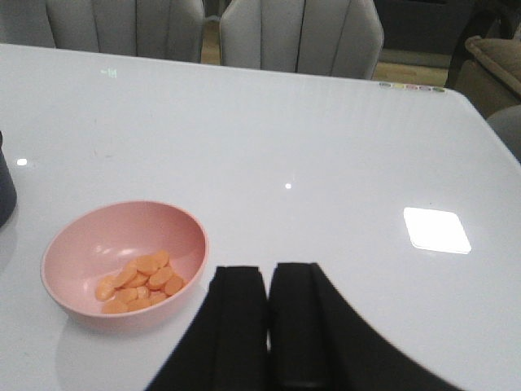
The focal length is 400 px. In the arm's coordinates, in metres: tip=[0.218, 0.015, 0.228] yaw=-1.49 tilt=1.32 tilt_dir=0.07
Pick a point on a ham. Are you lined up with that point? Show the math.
Ham: at (140, 282)
Spot straight below the gripper: (268, 296)
Error right in the picture ≈ -0.107 m
Error up in the picture ≈ 0.173 m
Picture right, in the arm's axes = (cos(yaw), sin(yaw)) = (cos(-1.49), sin(-1.49)) = (0.081, -0.997)
Picture up, in the arm's axes = (-sin(yaw), cos(yaw)) = (0.997, 0.081)
Move = error right × picture right + error up × picture up = -0.107 × (0.081, -0.997) + 0.173 × (0.997, 0.081) = (0.164, 0.121) m
Goal = tip + move = (0.218, 0.015) + (0.164, 0.121) = (0.382, 0.136) m
Length of the move = √(0.164² + 0.121²) = 0.204 m
Lined up (within 0.02 m)? 0.204 ≥ 0.02, so no
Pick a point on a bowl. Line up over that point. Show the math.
Bowl: at (123, 264)
Spot straight below the gripper: (268, 296)
Error right in the picture ≈ -0.128 m
Error up in the picture ≈ 0.194 m
Picture right, in the arm's axes = (cos(yaw), sin(yaw)) = (cos(-1.49), sin(-1.49)) = (0.081, -0.997)
Picture up, in the arm's axes = (-sin(yaw), cos(yaw)) = (0.997, 0.081)
Move = error right × picture right + error up × picture up = -0.128 × (0.081, -0.997) + 0.194 × (0.997, 0.081) = (0.183, 0.143) m
Goal = tip + move = (0.218, 0.015) + (0.183, 0.143) = (0.401, 0.158) m
Length of the move = √(0.183² + 0.143²) = 0.232 m
Lined up before the move (within 0.02 m)? 0.232 ≥ 0.02, so no
